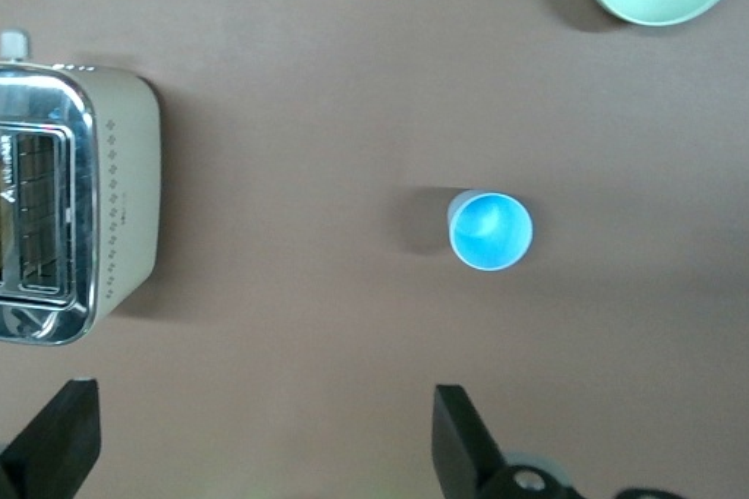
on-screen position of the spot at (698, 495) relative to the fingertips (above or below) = Below.
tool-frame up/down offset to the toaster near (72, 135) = Up: 3.5 inches.
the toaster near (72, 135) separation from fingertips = 14.8 inches.
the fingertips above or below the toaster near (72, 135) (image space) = Below.
